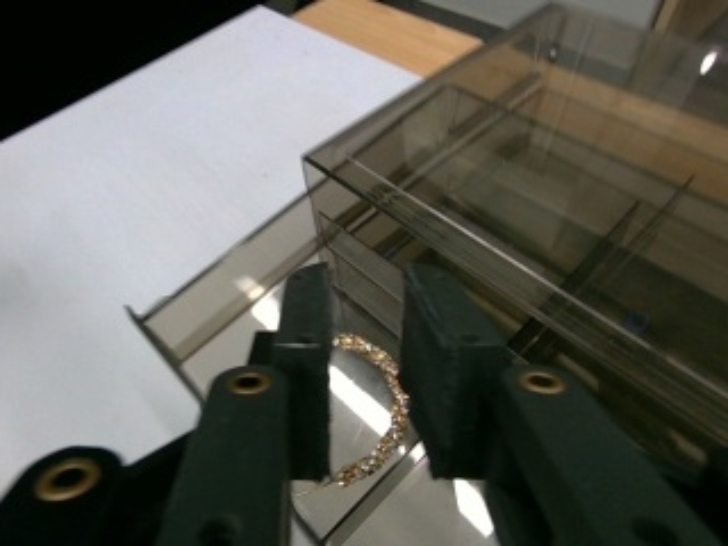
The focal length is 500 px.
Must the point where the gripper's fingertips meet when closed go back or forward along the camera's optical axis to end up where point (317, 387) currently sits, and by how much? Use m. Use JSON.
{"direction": "back", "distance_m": 0.038}

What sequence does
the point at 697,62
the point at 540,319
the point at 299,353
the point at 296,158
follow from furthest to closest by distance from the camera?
the point at 296,158, the point at 697,62, the point at 540,319, the point at 299,353

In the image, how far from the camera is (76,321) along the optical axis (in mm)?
248

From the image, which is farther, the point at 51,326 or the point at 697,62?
the point at 51,326

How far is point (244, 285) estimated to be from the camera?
0.155 meters

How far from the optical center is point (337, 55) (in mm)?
388

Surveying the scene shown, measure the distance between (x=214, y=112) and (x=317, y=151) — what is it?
9.08 inches

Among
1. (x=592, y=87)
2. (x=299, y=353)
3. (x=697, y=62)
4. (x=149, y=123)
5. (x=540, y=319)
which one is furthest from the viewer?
(x=149, y=123)

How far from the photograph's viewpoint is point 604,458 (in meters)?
0.056

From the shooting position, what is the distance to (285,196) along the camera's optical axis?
0.296 metres

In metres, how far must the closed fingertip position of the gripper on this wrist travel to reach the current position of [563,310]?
0.049

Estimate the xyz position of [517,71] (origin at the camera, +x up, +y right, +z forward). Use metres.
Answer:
(0.084, 0.063, 0.210)

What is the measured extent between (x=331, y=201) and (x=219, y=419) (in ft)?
0.347

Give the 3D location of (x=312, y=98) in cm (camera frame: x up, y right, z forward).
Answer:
(12.6, -3.7, 35.5)

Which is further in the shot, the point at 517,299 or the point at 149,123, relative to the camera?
the point at 149,123

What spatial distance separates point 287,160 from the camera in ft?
1.037

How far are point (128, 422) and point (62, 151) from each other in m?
0.224

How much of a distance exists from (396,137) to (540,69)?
0.088 m

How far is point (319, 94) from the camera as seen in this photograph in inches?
14.07

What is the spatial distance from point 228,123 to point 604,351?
0.298 m

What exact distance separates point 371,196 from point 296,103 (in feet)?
0.777

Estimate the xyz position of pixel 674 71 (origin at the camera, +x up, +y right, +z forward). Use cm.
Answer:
(7.5, 11.5, 19.2)

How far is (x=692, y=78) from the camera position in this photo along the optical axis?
0.622 ft

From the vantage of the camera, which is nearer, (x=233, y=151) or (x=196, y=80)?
(x=233, y=151)

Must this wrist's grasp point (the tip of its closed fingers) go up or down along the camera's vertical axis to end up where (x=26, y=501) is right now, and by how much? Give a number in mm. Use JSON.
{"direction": "down", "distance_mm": 18}

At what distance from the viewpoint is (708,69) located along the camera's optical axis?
18.6 centimetres

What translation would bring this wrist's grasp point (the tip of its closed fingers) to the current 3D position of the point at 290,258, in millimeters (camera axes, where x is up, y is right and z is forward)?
(11, -25, 54)
